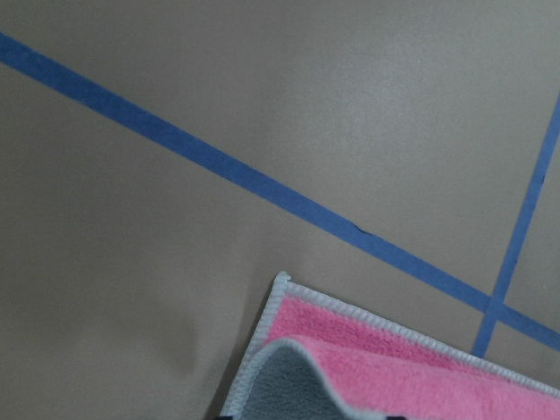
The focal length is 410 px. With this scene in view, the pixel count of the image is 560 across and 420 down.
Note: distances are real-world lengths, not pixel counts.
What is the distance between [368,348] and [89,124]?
6.55 inches

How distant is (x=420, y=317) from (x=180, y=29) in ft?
0.606

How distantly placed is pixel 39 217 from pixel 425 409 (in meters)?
0.194

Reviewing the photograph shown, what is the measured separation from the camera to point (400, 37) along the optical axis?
218mm

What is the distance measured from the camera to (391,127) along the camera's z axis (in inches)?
8.50

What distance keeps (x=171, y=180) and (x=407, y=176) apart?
4.76 inches

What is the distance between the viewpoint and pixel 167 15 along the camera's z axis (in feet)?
0.590

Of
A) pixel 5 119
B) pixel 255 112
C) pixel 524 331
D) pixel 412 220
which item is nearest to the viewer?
pixel 5 119

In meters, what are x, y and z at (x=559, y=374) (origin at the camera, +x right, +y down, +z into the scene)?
(0.172, 0.102, 0.253)

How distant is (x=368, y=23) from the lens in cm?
21.2

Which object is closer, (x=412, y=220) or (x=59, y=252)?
(x=59, y=252)

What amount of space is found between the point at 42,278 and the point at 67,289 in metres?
0.010

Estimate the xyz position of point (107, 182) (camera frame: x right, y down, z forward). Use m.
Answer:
(-0.071, -0.011, 0.172)

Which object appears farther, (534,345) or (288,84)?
(534,345)

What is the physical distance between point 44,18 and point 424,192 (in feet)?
0.632

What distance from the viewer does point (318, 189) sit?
203mm

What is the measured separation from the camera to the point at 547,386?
24.9 centimetres

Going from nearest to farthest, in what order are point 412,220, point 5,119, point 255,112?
point 5,119 → point 255,112 → point 412,220

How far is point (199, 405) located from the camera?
183 mm

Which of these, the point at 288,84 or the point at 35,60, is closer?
the point at 35,60

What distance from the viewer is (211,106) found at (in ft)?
0.610

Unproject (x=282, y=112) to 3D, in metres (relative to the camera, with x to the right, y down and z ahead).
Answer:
(0.001, -0.046, 0.197)

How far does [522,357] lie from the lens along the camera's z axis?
24.4 centimetres
